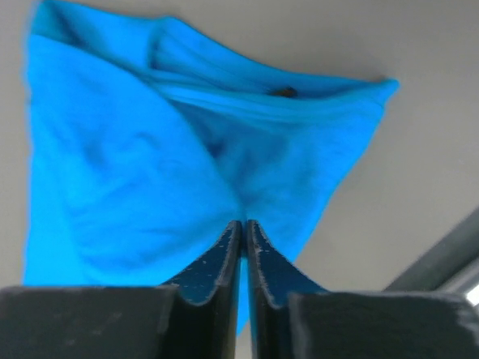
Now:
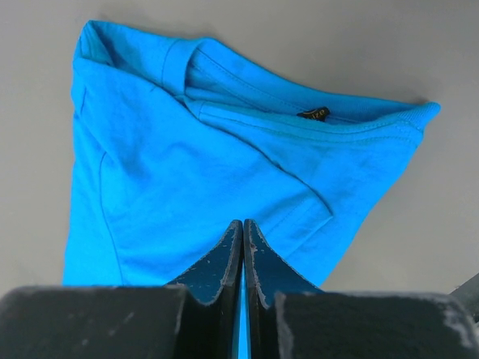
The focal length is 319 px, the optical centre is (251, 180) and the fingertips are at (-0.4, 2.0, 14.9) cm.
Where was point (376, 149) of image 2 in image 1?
[341, 124]
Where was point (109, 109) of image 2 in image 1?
[67, 92]
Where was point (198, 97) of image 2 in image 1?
[164, 79]
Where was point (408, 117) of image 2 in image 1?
[371, 93]
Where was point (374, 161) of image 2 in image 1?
[340, 136]
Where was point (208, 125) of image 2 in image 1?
[174, 107]
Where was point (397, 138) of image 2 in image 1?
[361, 113]
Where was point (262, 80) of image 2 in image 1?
[228, 61]
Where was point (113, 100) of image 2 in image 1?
[72, 81]
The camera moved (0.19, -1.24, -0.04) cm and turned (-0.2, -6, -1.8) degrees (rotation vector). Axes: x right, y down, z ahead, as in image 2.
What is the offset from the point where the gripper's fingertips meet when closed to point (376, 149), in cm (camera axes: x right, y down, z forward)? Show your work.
In image 1: (341, 124)
Lens distortion: small
With the camera's turn undone = (341, 124) rotated by (0.2, 6, 1.8) degrees = (380, 124)
Shift in y = 124 − 149 = -25 px
Pixels from centre = 124 − 180 = -56 px
Depth = (focal length × move down − pixels from centre × move ahead) ÷ shift = (319 × (-1.24) − (-56) × (-0.04)) ÷ (-25) = (-395.56 − 2.24) ÷ (-25) = -397.8 ÷ (-25) = 15.9 cm
Right of the camera = (x − centre x) × depth ÷ focal length = (376 − 251) × 15.9 ÷ 319 = 6.2 cm
Down from the camera = (y − centre y) × depth ÷ focal length = (149 − 180) × 15.9 ÷ 319 = -1.5 cm
From the fingertips = (right, down, depth) − fingertips = (6.2, -1.5, 15.9) − (-0.4, 2.0, 14.9) = (6.6, -3.5, 1.0) cm
Between the fingers? no
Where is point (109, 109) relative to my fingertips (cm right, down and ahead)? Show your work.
In image 1: (67, 92)
Lens distortion: small
With the camera's turn undone = (67, 92) rotated by (0.2, 6, 1.8) degrees = (112, 90)
Shift in y = 90 − 109 = -19 px
Pixels from centre = 90 − 180 = -90 px
Depth = (focal length × move down − pixels from centre × move ahead) ÷ shift = (319 × (-1.24) − (-90) × (-0.04)) ÷ (-19) = (-395.56 − 3.6) ÷ (-19) = -399.16 ÷ (-19) = 21.0 cm
Right of the camera = (x − centre x) × depth ÷ focal length = (109 − 251) × 21.0 ÷ 319 = -9.3 cm
Down from the camera = (y − centre y) × depth ÷ focal length = (109 − 180) × 21.0 ÷ 319 = -4.7 cm
From the fingertips = (right, down, depth) − fingertips = (-9.3, -4.7, 21.0) − (-0.4, 2.0, 14.9) = (-8.9, -6.7, 6.1) cm
Between the fingers? no
